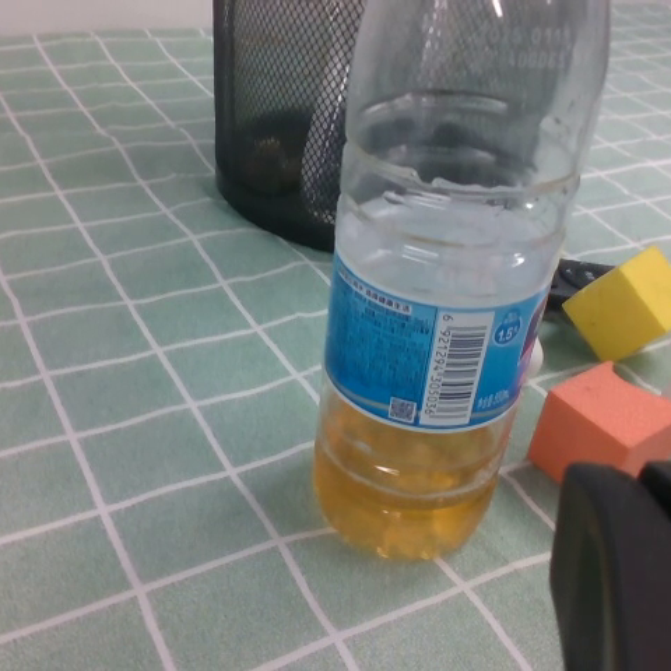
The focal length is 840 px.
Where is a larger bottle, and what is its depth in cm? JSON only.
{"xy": [473, 94], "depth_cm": 19.3}
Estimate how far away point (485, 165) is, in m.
0.199
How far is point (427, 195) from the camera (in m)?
0.205
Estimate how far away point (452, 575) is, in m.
0.274
